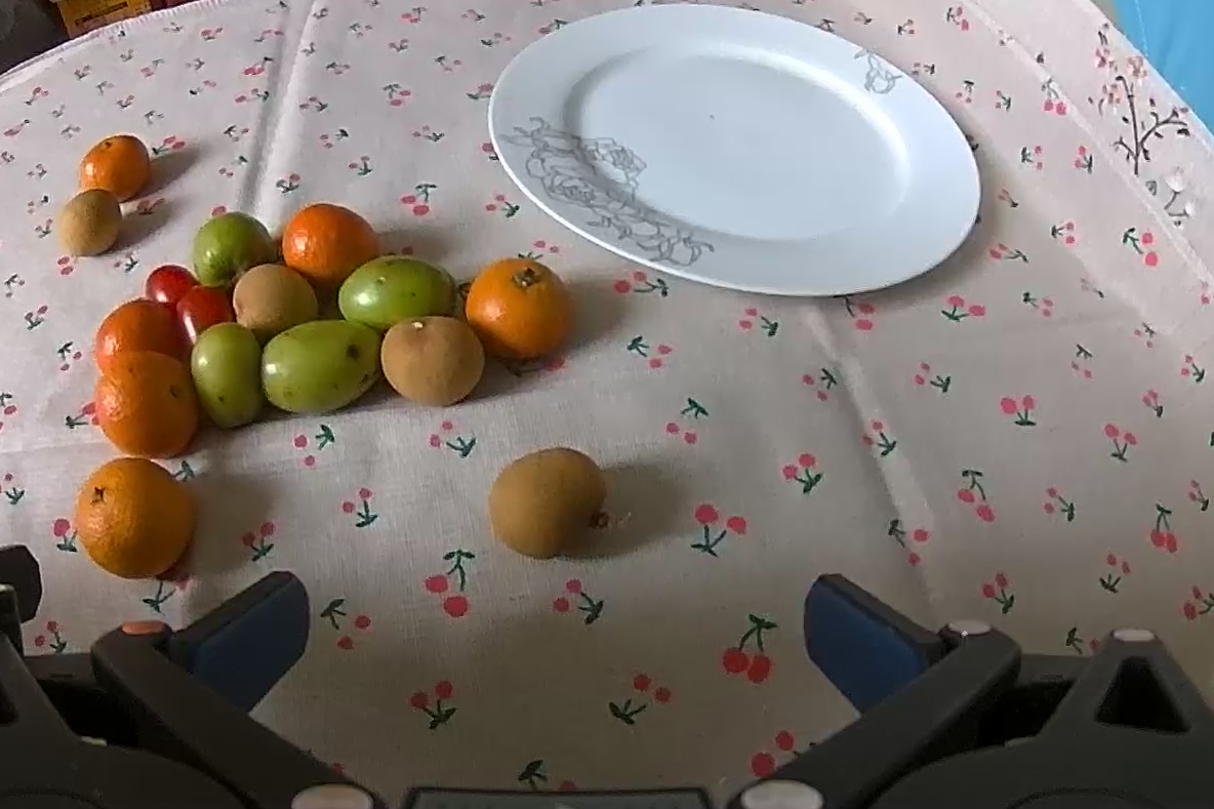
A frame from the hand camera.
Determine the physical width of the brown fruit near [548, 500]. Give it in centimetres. 3.0 centimetres wide.
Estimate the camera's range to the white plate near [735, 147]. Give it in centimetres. About 29.8 centimetres from the camera.
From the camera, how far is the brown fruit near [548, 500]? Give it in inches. I'd estimate 7.2 inches.
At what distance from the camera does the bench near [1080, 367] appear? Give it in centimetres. Somewhere near 23.0 centimetres.
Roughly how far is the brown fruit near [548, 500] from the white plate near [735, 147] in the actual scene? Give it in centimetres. That's roughly 18.8 centimetres.
